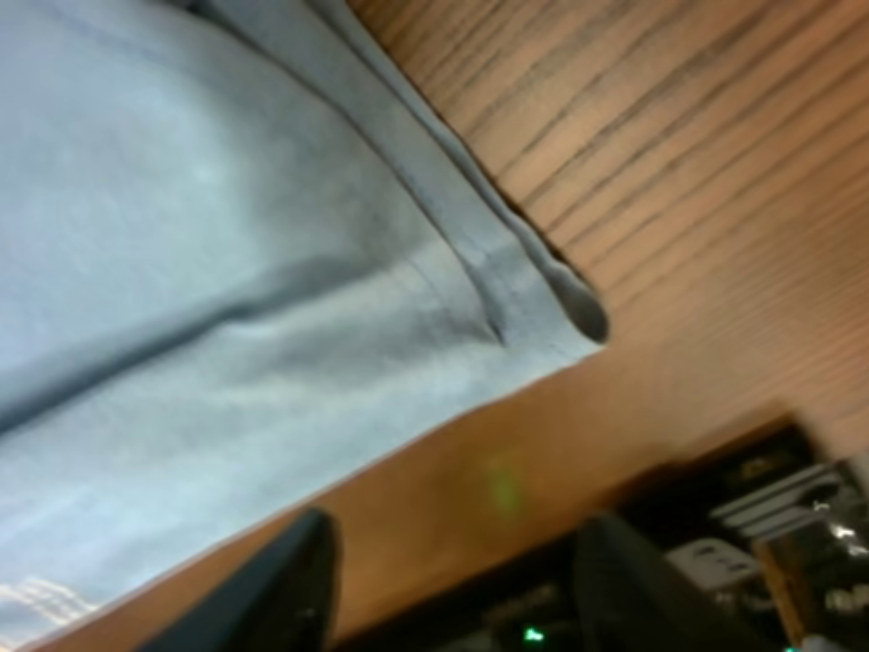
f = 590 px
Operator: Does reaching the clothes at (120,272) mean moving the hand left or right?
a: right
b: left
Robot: b: left
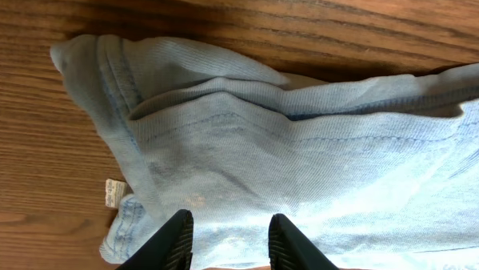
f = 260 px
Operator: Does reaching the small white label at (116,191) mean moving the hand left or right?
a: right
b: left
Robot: b: left
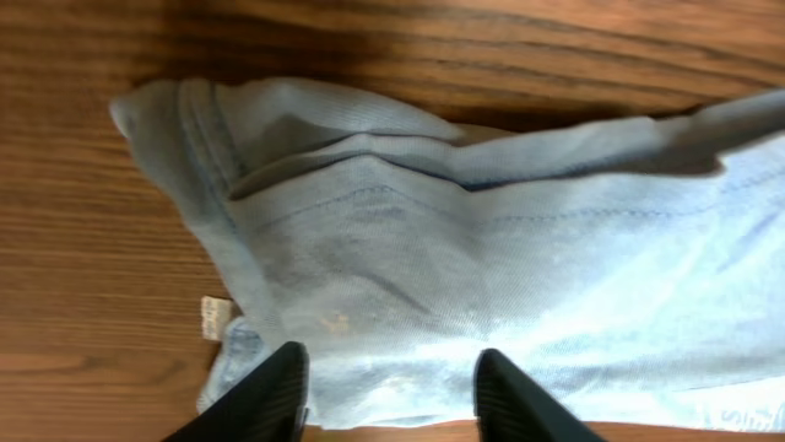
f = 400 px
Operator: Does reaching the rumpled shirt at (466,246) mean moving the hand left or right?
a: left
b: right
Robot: b: right
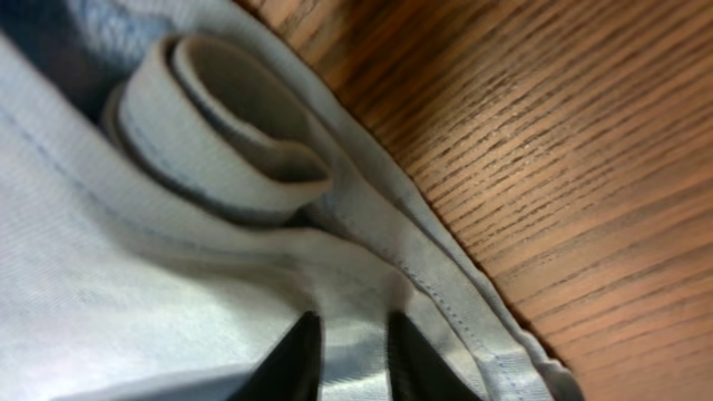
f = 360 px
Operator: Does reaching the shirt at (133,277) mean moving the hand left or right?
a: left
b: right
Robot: a: left
